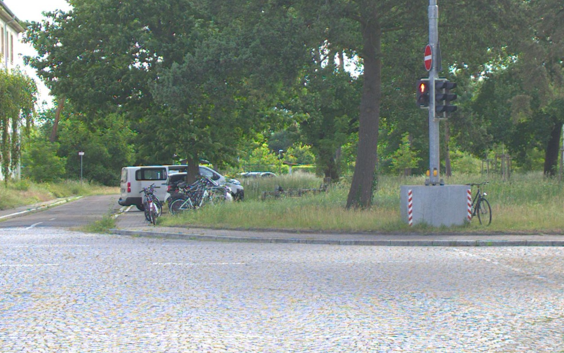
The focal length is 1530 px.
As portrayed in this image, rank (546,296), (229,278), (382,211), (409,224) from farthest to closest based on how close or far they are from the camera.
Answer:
(382,211) → (409,224) → (229,278) → (546,296)

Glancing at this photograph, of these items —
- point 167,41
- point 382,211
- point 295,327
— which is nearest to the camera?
point 295,327

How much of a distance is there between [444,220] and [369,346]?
2142cm

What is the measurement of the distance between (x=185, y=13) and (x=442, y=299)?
35.1m

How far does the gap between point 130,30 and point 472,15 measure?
1744 cm

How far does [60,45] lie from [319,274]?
32767 millimetres

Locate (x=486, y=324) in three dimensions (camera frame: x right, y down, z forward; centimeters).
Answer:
(204, 146, 1531)

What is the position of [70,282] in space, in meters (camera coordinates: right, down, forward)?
(-2.88, 1.42, 20.73)

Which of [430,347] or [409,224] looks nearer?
[430,347]

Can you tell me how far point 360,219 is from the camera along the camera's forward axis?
3693 cm

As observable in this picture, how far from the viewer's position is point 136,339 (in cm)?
1356

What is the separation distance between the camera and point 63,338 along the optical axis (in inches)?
539

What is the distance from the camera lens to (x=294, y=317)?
15.6 metres

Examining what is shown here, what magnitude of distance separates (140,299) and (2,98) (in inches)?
1884

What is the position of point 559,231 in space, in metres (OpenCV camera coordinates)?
(6.01, 1.18, 33.41)

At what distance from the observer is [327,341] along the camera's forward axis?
13.6 metres

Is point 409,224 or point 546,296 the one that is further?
point 409,224

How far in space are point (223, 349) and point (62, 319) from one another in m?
2.95

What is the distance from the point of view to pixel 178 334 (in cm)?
1405

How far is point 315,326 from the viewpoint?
1483cm

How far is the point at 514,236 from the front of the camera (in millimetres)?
33327

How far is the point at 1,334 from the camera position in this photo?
45.9 feet

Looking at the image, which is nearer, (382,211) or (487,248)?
(487,248)
